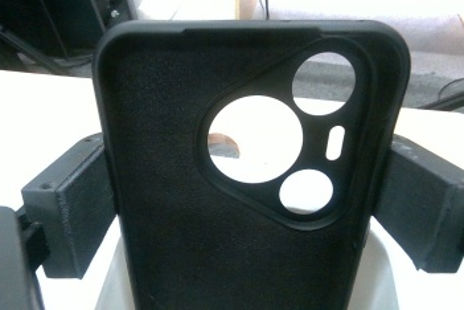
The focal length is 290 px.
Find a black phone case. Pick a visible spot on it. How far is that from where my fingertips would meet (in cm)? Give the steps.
Where the fingertips would meet: pixel (241, 167), depth ≈ 11.2 cm
Black phone case: pixel (226, 253), depth ≈ 9.6 cm
Forward = object depth − fingertip depth = 9.6 − 11.2 = -1.6 cm
Right of the fingertips ≈ -0.6 cm
Down from the fingertips ≈ 2.8 cm
Distance = √(forward² + right² + down²) = √((-1.6)² + (-0.6)² + 2.8²) = 3.3 cm
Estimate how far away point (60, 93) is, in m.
0.333
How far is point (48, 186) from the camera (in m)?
0.069
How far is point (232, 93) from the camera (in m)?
0.078
